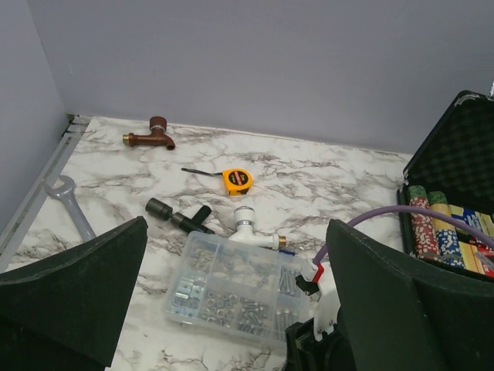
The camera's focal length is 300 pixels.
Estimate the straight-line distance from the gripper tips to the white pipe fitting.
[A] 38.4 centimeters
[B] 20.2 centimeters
[A] 38.4 centimeters
